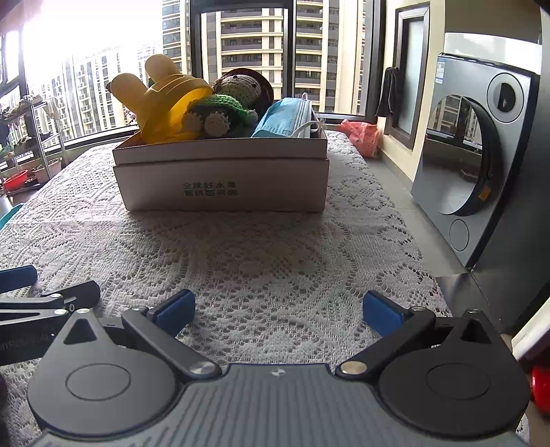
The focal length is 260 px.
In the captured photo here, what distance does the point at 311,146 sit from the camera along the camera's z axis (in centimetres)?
19.5

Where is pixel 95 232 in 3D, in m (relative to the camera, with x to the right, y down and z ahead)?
(-0.181, 0.000, 0.208)

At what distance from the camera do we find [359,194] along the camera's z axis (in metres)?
0.257

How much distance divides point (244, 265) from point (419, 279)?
0.128m

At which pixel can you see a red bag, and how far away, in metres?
(359, 136), 1.735 metres

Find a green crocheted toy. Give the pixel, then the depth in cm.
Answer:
(223, 107), 22.0 cm

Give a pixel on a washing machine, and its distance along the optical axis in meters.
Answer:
[481,155], 0.642 meters

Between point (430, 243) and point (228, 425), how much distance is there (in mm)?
1214

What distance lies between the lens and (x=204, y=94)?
220mm

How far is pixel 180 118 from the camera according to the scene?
0.220 metres

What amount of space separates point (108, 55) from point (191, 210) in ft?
7.572

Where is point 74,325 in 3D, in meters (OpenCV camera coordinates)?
(-0.075, 0.034, 0.068)

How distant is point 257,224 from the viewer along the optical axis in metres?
0.217

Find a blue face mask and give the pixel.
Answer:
(289, 119)

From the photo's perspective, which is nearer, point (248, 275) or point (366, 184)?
point (248, 275)

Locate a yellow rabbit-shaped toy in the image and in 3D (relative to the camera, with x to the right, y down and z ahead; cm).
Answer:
(165, 103), at (-10.2, -11.7, 19.6)

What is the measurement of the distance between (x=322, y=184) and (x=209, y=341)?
0.496 feet

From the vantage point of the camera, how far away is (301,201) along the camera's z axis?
22.3 centimetres

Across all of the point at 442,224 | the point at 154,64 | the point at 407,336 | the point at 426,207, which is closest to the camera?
the point at 407,336

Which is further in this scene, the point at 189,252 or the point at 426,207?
the point at 426,207

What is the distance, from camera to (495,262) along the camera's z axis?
0.699 metres

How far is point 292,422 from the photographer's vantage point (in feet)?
0.141
